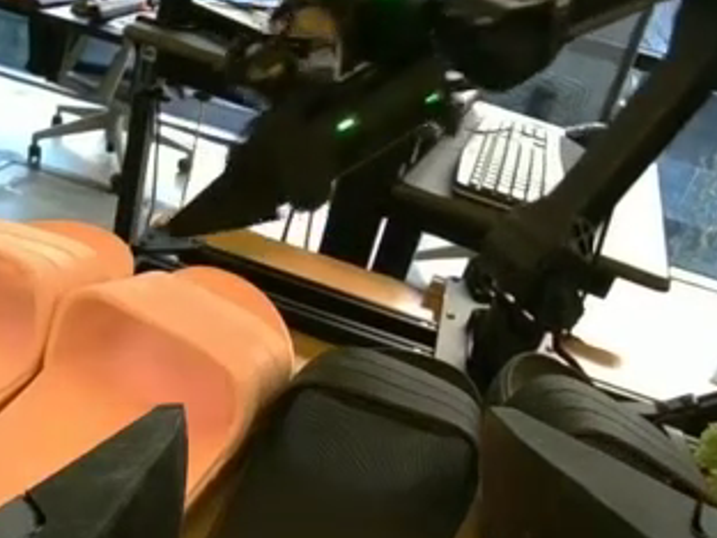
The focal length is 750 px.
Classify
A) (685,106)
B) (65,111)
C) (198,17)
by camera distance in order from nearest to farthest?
(685,106) → (198,17) → (65,111)

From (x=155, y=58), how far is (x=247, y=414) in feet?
2.78

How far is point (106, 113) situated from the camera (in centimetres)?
301.7

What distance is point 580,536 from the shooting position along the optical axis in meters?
0.08

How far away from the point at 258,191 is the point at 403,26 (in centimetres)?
13.3

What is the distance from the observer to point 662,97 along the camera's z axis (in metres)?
0.65

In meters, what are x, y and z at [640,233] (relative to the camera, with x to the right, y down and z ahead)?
(0.375, -0.046, 1.058)

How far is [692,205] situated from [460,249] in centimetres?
293.4

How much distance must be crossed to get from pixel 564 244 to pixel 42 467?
19.66 inches

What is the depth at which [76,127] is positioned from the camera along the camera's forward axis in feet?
9.78

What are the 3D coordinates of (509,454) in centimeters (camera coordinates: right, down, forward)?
(1.9, 2.4, 9.6)

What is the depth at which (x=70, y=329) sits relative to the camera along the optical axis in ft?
0.99

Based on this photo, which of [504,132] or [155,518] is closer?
[155,518]

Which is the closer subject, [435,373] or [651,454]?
[651,454]

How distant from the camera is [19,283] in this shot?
299 millimetres

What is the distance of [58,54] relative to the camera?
2.50m

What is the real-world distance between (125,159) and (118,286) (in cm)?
200.5

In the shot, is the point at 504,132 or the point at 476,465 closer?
the point at 476,465

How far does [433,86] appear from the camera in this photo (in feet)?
1.63

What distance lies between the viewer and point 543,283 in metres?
0.67

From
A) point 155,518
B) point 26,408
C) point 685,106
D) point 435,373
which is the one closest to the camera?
point 155,518

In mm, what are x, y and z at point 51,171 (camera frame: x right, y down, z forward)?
(-1244, -397, 2906)

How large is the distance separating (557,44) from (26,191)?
2582mm
